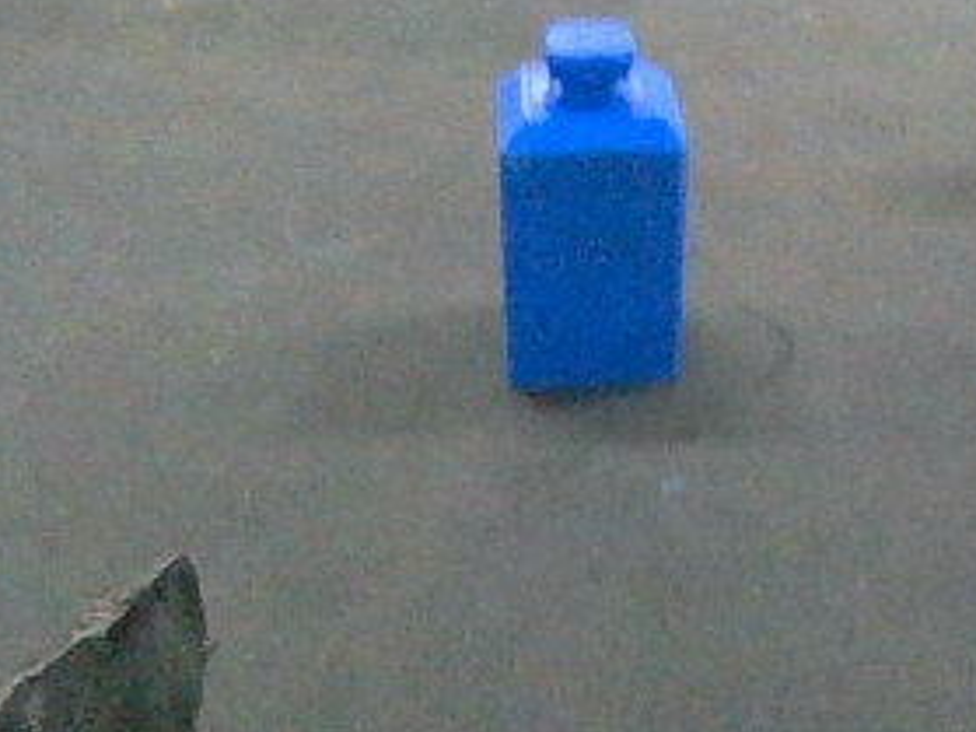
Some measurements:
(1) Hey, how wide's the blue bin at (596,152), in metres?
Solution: 0.046
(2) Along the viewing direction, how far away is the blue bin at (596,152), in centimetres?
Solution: 34.3
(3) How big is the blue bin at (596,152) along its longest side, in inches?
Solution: 3.8
